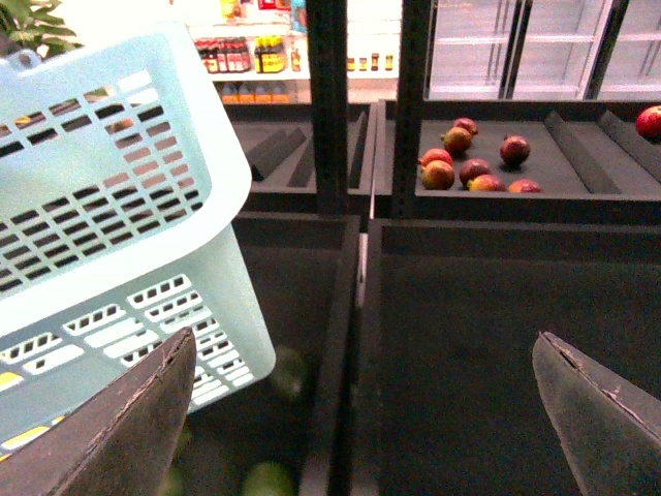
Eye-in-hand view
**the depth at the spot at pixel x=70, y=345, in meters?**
around 0.202 m

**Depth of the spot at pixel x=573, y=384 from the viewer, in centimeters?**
around 8.5 cm

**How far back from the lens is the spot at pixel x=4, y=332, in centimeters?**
around 14.6 cm

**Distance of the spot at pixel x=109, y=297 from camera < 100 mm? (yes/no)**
no

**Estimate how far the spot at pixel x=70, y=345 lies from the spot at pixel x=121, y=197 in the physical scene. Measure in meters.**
around 0.224 m

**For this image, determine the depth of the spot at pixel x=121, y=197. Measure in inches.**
around 15.4 in

